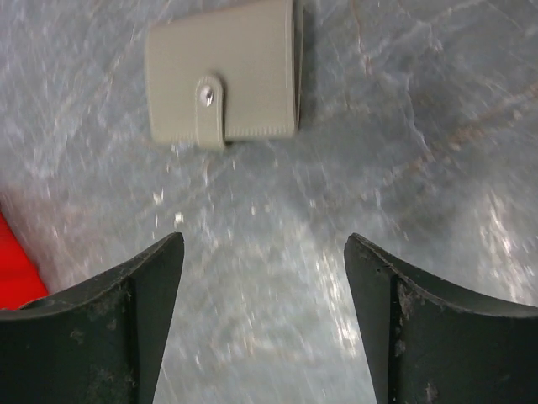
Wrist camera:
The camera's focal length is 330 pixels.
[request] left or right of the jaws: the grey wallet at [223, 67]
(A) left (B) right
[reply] A
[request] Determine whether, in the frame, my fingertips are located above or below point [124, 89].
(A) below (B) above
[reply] A
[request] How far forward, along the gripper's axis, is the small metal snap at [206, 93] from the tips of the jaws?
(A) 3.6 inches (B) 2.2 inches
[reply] A
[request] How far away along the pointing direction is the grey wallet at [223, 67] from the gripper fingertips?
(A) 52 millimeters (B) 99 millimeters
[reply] B
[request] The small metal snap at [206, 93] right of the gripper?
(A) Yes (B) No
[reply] B
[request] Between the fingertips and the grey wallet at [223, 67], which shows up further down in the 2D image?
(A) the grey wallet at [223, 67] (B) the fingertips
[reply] B
